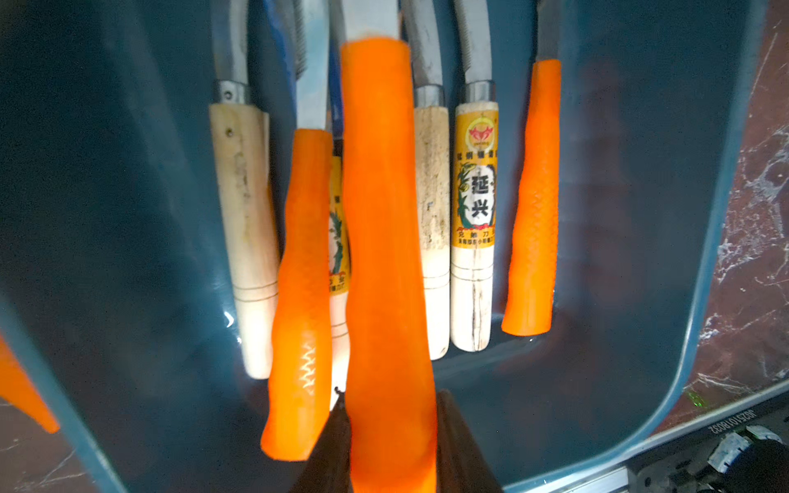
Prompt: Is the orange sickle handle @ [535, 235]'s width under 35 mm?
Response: yes

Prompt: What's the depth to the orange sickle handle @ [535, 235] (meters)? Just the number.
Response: 0.160

